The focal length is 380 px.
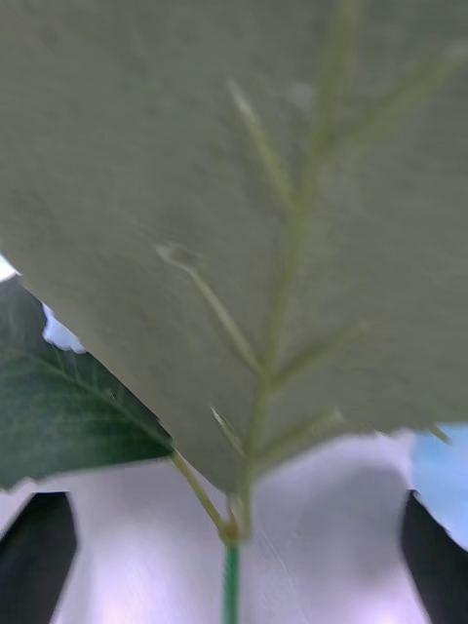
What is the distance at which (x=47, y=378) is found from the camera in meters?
0.099

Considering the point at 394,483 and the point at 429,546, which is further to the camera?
the point at 394,483

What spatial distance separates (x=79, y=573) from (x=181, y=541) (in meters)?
0.034

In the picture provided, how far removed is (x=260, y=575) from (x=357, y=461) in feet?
0.138

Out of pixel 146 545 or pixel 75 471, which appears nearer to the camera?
pixel 75 471

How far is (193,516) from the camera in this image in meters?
0.114

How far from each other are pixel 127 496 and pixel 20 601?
42 millimetres

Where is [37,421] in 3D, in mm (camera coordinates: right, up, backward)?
(-44, -25, -88)

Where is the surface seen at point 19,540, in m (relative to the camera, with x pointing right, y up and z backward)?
(-0.045, -0.049, -0.081)

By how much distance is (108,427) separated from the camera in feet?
0.298

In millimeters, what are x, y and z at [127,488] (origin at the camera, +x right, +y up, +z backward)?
(-32, -55, -120)

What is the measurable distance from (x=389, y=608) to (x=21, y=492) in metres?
0.115

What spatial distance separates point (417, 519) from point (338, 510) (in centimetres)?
2.6

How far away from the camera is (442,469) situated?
0.104 meters

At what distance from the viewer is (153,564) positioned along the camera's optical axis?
4.43 inches

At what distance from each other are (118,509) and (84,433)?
0.045 m

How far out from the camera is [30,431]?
8.6 cm

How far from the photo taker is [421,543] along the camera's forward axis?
8.3 cm

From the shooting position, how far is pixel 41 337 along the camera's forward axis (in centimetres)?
11.5

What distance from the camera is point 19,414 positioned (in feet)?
0.294

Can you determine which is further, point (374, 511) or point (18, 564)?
point (374, 511)
